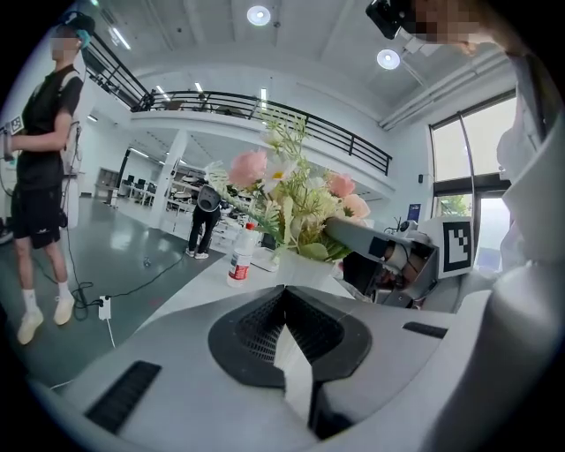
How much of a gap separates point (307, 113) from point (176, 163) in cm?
339.0

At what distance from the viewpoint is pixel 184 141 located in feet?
8.00

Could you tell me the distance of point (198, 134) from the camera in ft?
8.40

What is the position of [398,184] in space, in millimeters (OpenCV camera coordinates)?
(3060, -1036, 2843)

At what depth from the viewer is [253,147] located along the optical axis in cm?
285.9

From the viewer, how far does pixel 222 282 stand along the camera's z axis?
0.44 m

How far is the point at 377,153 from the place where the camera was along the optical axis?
10.417ft

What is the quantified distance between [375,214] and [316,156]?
2.48 meters

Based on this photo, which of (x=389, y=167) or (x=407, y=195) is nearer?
(x=407, y=195)

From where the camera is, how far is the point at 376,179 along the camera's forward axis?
2.94 m

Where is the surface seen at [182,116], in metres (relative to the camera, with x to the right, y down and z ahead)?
(-2.425, -2.550, 2.192)

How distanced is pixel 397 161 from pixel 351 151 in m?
1.48

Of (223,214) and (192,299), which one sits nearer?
(192,299)

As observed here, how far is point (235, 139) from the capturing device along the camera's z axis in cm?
254.2

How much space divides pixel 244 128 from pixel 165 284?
3.11 meters

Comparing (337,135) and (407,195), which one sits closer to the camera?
(407,195)

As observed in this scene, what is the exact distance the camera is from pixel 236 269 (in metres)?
0.42
